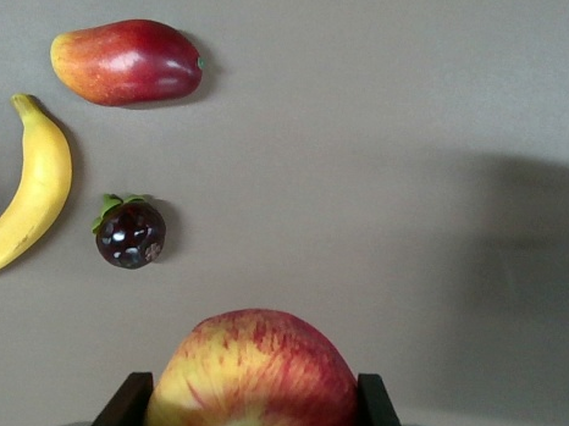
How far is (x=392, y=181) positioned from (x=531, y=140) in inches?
4.96

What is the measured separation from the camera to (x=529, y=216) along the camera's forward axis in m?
0.433

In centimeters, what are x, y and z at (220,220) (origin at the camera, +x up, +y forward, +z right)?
(-0.7, 44.4, -6.0)

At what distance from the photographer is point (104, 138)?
0.431m

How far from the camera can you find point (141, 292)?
462mm

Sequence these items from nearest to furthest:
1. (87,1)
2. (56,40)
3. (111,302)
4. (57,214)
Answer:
(56,40) → (87,1) → (57,214) → (111,302)

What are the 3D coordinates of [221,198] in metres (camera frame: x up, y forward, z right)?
(0.013, 0.439, -0.058)

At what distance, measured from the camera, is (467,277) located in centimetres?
44.7

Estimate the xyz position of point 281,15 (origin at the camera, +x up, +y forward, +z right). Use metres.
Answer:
(0.166, 0.403, -0.003)

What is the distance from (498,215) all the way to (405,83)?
0.148 meters

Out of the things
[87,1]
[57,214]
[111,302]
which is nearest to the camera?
[87,1]

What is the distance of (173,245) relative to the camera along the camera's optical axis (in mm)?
451

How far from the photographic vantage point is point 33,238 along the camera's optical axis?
1.399 feet

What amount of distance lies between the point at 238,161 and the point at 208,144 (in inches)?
1.23

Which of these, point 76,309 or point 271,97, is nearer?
point 271,97

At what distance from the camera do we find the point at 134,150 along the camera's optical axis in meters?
0.433

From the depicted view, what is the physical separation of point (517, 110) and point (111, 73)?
339 mm

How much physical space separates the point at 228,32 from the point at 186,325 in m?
0.278

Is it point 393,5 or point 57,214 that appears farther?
point 57,214

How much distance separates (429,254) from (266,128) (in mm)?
191

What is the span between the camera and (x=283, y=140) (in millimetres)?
426

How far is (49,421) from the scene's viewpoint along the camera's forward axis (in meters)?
0.498

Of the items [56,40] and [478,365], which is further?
[478,365]
